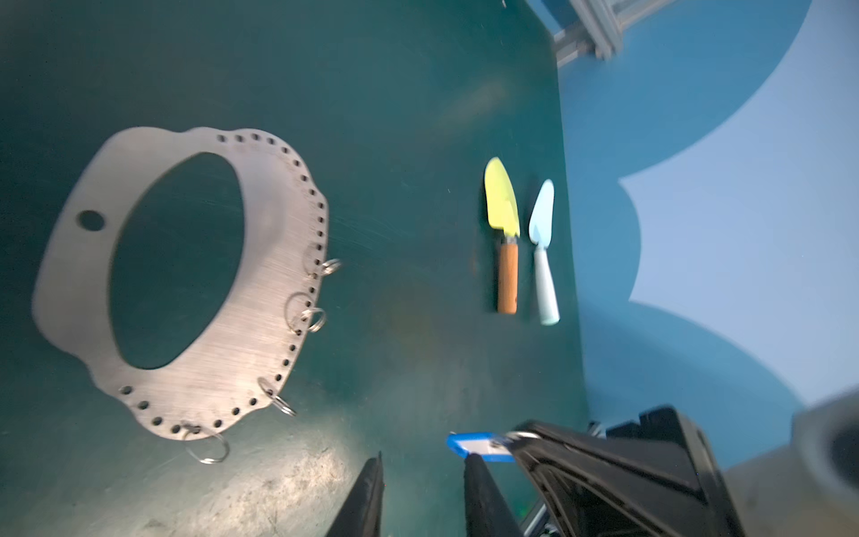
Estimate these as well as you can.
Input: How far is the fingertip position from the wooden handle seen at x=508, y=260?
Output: About 30.0 cm.
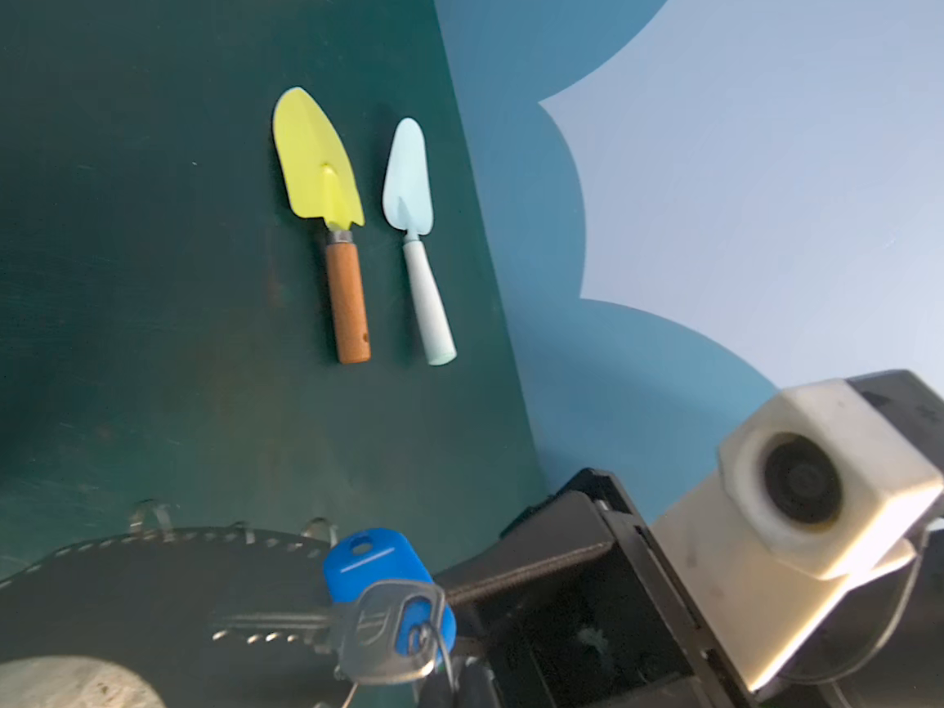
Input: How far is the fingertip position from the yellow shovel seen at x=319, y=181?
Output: About 35.2 cm.
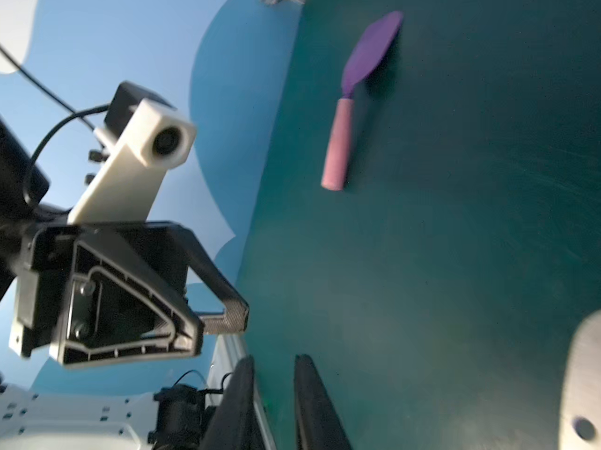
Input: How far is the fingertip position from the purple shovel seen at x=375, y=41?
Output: About 34.7 cm.
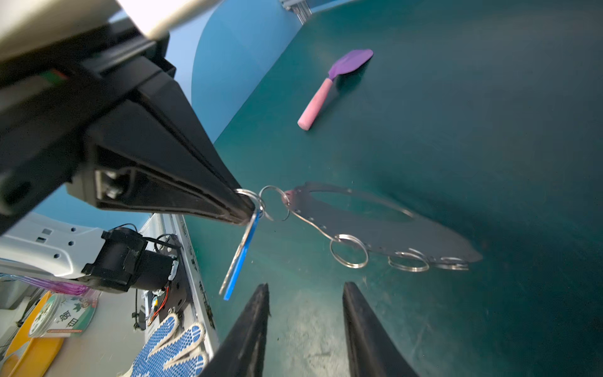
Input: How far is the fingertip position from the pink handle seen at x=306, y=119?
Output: About 33.9 cm.
